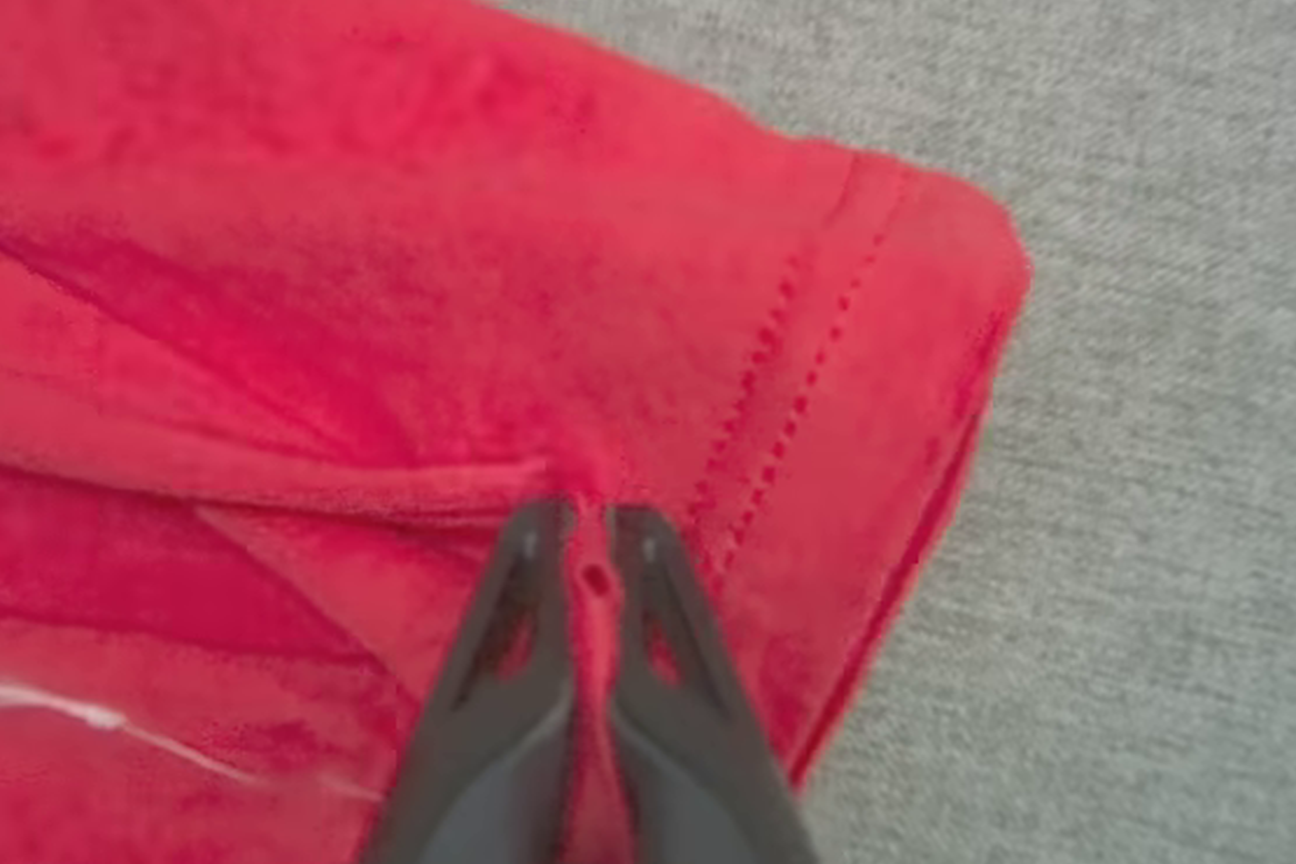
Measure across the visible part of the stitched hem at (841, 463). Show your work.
Real span ≈ 1.9 cm
Endpoints: (773, 432), (948, 513)
Span in pixels = √((948 - 773)² + (513 - 432)²) = 193 px
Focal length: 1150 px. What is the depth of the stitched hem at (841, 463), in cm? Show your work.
Depth = focal length · real span / span in pixels = 1150 · 1.9 / 193 = 11.3 cm
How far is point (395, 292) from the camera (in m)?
0.115
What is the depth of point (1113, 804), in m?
0.113
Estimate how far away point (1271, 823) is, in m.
0.111
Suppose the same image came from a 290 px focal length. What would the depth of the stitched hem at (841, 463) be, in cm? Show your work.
Depth = focal length · real span / span in pixels = 290 · 1.9 / 193 = 2.9 cm
